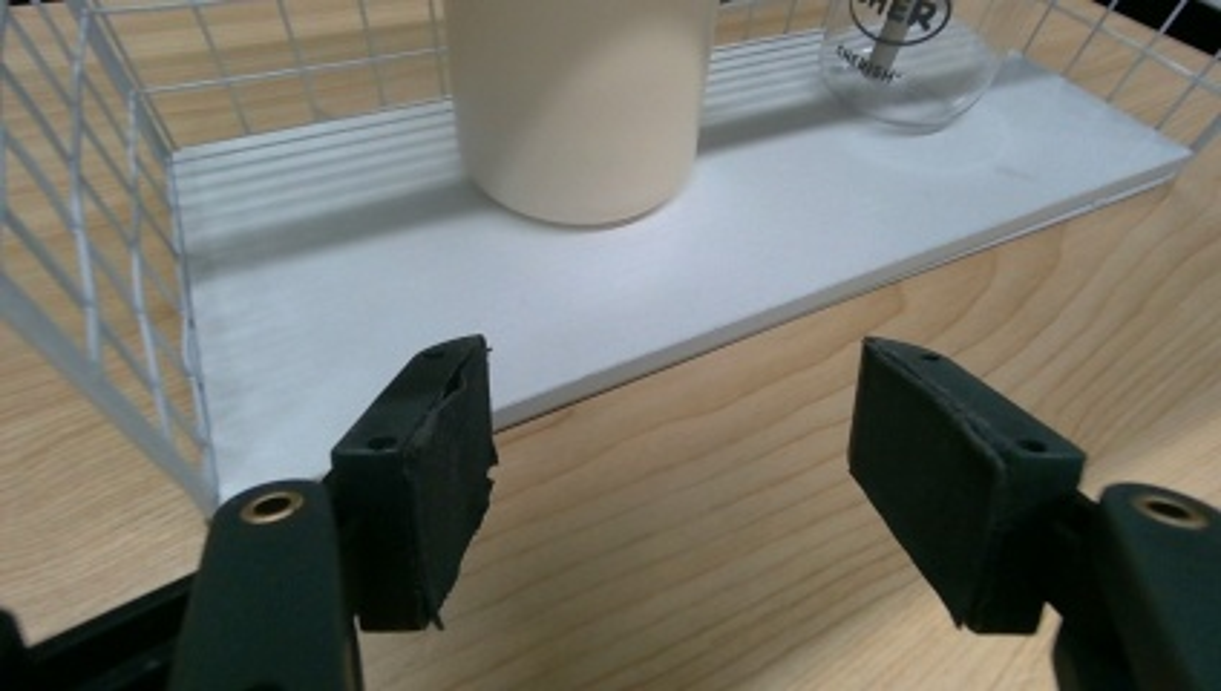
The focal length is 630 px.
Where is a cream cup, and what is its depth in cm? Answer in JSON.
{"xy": [577, 99], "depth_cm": 17.7}
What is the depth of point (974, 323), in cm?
22.2
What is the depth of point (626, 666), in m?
0.14
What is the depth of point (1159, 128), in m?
0.30
